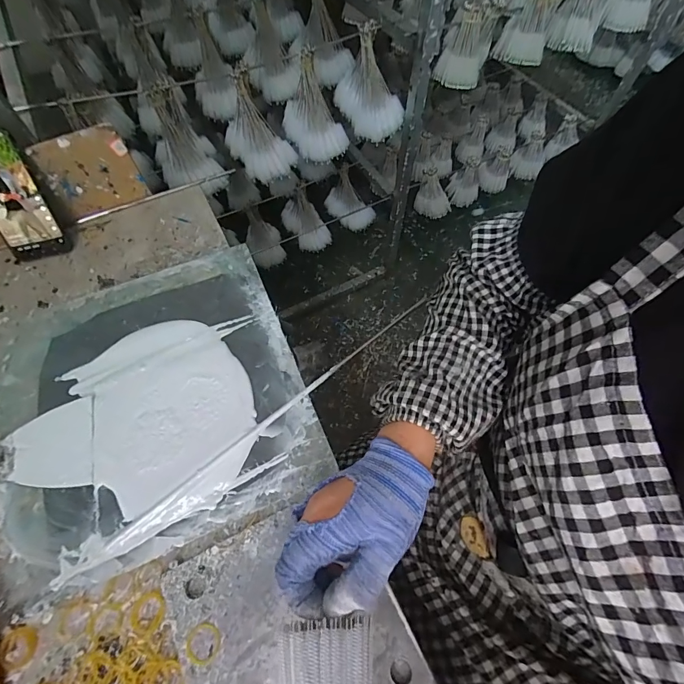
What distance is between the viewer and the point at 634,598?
0.687 feet

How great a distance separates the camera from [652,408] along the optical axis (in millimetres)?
198

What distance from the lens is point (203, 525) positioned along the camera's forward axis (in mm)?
381

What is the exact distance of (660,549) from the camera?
20.4cm

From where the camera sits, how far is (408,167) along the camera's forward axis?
0.958 meters

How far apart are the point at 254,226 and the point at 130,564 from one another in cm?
92.3

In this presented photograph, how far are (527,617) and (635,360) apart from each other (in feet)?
0.989

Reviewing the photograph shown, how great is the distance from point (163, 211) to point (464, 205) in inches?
36.57

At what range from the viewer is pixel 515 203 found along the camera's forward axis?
4.826 ft

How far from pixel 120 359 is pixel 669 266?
514 mm

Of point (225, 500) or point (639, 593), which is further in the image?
point (225, 500)

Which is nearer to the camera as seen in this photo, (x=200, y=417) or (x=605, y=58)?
(x=200, y=417)

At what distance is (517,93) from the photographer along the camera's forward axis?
1.313 m

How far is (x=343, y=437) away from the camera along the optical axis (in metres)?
1.117

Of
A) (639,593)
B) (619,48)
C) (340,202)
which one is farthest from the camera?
(619,48)

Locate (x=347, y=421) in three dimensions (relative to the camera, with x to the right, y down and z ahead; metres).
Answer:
(0.016, 0.236, 1.130)

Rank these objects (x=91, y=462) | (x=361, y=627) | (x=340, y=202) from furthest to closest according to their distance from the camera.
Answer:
1. (x=340, y=202)
2. (x=91, y=462)
3. (x=361, y=627)

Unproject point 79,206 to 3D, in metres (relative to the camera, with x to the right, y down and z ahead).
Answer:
(-0.385, -0.199, 0.556)

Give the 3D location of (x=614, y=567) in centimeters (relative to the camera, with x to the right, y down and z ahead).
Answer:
(15.7, 12.9, 21.8)

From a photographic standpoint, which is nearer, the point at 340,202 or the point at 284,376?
the point at 284,376

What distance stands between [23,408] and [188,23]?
36.50 inches

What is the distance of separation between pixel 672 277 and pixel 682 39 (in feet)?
6.333

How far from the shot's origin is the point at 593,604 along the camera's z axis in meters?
0.226
